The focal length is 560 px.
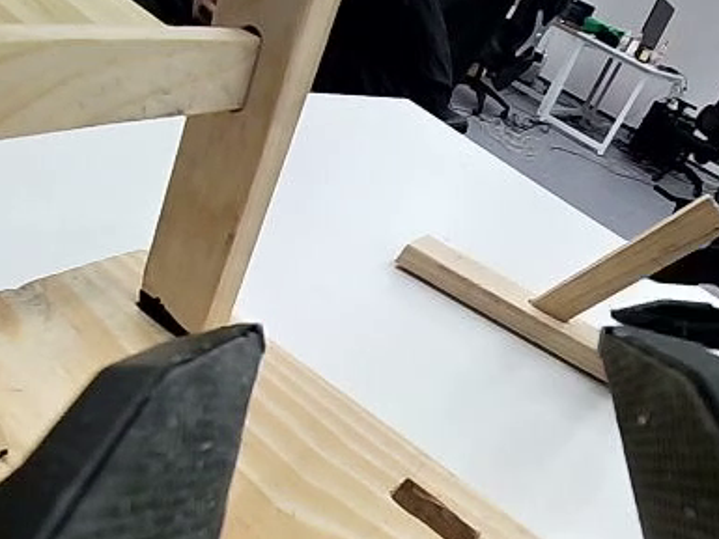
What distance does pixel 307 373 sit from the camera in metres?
0.256

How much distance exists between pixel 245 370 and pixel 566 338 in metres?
0.324

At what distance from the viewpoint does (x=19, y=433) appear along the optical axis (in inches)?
7.65

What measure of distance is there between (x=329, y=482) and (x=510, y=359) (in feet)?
0.606

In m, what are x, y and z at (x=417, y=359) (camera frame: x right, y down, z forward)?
(0.034, 0.053, 0.327)

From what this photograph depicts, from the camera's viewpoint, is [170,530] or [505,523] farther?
[505,523]

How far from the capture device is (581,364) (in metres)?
0.370

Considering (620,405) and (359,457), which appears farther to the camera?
(359,457)

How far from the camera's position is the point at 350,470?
0.220m

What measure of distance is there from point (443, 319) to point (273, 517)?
201 millimetres

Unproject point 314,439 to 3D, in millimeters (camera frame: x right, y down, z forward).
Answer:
(-18, 68, 227)

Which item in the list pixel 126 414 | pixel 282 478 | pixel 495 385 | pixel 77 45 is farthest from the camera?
pixel 495 385

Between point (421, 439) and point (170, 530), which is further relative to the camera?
point (421, 439)

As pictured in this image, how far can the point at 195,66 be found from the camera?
183 mm

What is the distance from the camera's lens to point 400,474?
226 millimetres

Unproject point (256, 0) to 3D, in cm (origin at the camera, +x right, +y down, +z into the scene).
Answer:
(-3.3, -8.8, 19.3)

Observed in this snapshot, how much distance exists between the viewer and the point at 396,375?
30.9 cm

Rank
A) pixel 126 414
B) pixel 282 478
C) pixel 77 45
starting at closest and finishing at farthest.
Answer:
pixel 126 414 → pixel 77 45 → pixel 282 478

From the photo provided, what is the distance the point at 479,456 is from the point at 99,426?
0.809ft

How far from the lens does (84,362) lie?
0.225m

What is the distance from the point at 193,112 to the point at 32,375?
111 millimetres

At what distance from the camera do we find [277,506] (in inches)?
7.84

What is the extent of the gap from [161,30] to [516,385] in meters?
0.266
